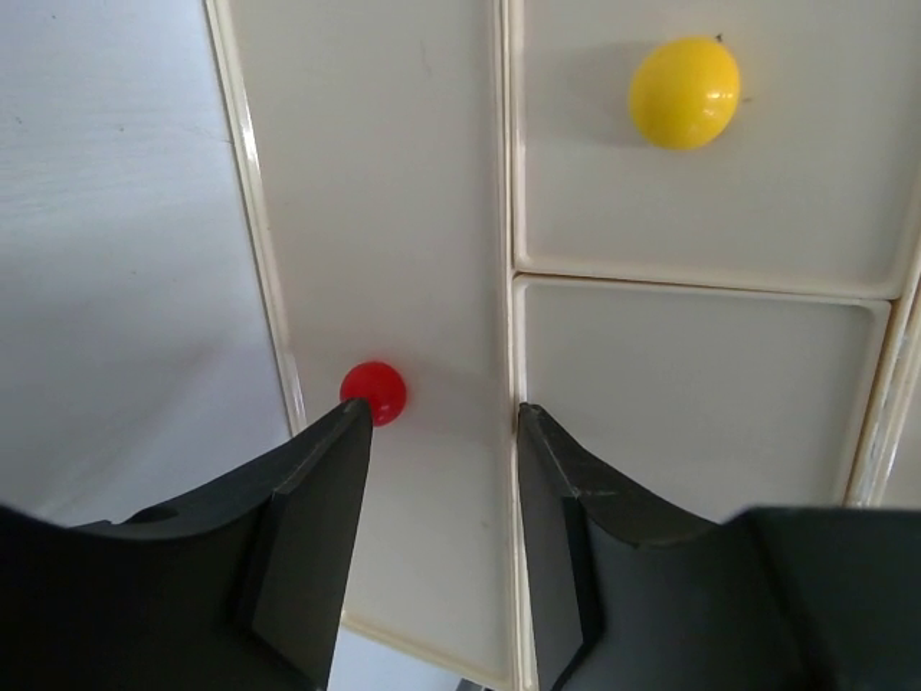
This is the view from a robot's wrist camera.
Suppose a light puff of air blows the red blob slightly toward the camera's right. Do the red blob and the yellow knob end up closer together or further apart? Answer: closer together
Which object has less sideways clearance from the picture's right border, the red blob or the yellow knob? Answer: the yellow knob
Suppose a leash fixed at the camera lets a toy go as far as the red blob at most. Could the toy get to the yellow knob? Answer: yes
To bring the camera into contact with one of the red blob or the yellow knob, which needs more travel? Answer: the red blob
